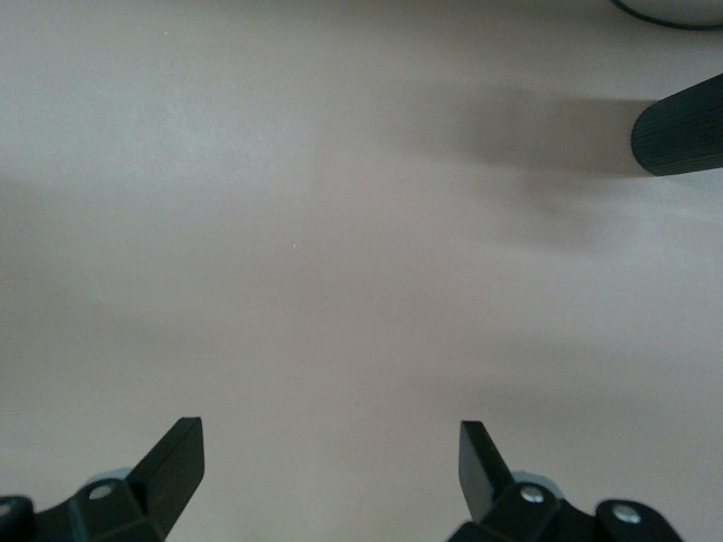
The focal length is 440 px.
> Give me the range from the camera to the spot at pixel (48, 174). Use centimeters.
Approx. 58.9cm
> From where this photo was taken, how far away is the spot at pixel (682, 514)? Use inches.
Approx. 24.1in
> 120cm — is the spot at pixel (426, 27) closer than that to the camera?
Yes
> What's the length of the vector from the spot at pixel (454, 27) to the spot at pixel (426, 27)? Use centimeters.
Approx. 3.5cm
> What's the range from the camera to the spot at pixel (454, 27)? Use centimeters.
Approx. 54.5cm
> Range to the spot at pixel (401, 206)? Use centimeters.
Approx. 57.6cm
